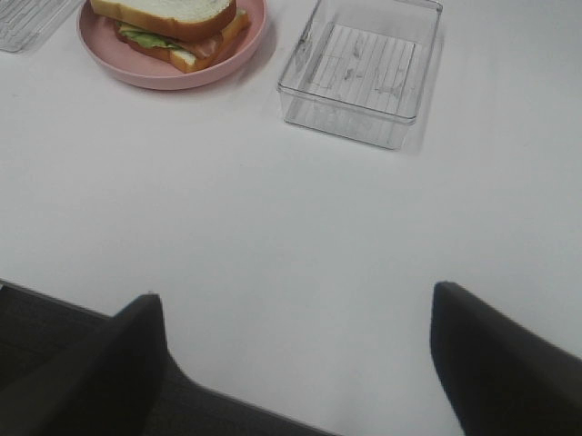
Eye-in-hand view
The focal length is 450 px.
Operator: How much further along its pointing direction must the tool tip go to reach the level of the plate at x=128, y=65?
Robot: 40.2 cm
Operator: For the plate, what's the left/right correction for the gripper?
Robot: left 16.2 cm
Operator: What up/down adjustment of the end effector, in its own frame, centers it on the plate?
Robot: up 3.4 cm
